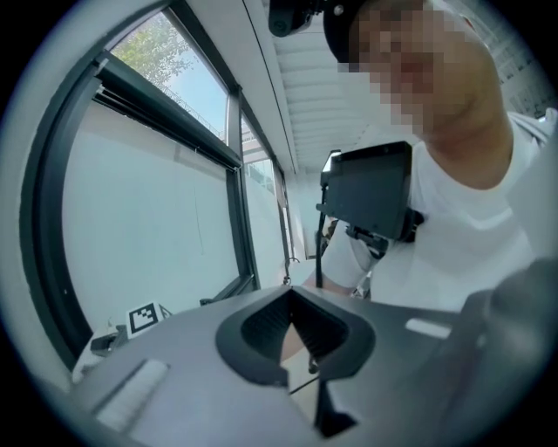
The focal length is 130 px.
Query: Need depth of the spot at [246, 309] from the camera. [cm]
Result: Around 6.4 cm
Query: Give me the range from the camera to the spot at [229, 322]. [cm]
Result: Around 5.2 cm
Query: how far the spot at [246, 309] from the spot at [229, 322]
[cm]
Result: Around 1.3 cm
